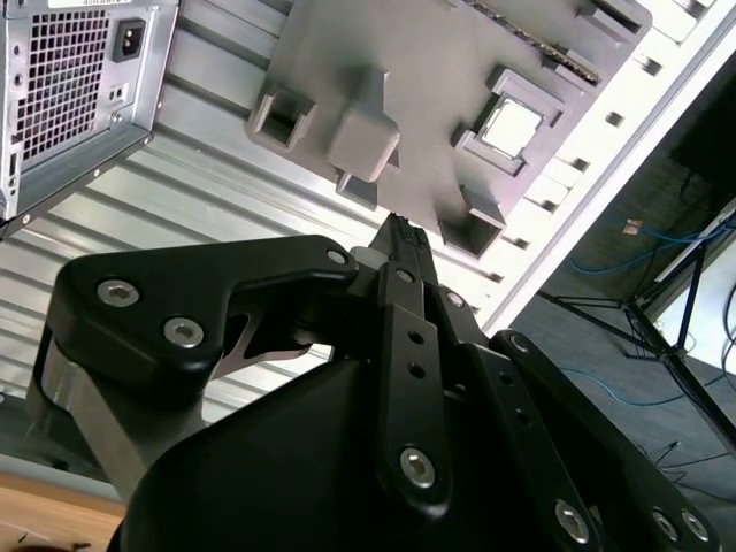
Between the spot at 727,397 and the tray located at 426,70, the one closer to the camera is the tray located at 426,70.
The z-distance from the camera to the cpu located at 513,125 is 32.5 centimetres.
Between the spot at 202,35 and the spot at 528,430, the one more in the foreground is the spot at 528,430.
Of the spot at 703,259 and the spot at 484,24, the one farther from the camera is the spot at 703,259.
